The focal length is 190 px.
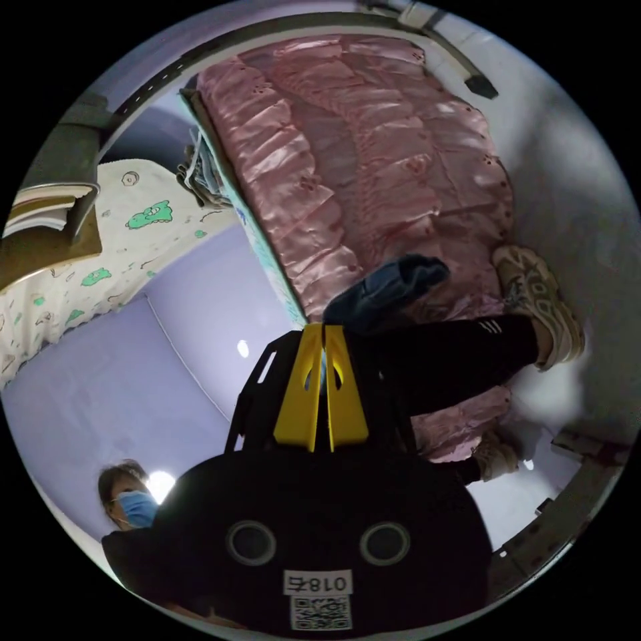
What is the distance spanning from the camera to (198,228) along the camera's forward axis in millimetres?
1071

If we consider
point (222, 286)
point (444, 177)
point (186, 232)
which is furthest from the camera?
point (222, 286)

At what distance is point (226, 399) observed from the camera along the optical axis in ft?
8.548

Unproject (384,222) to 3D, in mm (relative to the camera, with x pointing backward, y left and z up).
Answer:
(-274, -101, 172)

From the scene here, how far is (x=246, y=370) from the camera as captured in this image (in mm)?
2386

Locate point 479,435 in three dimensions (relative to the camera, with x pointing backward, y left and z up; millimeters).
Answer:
(-482, -573, -394)

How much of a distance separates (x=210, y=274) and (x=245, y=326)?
74.0cm

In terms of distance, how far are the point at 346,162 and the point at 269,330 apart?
2085 mm

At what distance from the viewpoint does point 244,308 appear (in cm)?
205.9

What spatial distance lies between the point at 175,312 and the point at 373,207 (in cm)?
265.5

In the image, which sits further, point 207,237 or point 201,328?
point 201,328

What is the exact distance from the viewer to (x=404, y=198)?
10.16 inches

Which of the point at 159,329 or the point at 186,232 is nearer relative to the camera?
the point at 186,232

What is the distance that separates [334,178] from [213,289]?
2129 mm

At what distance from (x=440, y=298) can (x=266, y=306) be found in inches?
77.25

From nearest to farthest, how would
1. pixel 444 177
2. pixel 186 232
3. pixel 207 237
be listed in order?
pixel 444 177 → pixel 186 232 → pixel 207 237

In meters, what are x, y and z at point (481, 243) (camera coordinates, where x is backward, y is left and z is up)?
(-0.295, -0.338, 0.179)

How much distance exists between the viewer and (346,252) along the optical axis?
0.281 m

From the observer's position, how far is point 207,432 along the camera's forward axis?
86.38 inches

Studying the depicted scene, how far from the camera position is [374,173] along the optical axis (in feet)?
0.796

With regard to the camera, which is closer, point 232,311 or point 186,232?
point 186,232

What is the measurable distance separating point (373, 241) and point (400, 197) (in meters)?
0.094

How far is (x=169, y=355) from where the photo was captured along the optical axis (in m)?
2.082
